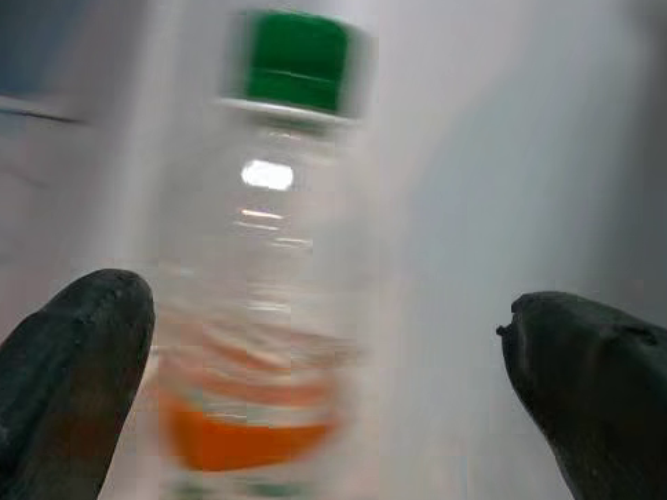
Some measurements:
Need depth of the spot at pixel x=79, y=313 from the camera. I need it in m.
0.071 m.
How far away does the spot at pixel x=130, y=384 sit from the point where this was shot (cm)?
8.5 cm.
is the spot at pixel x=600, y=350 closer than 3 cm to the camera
Nope.
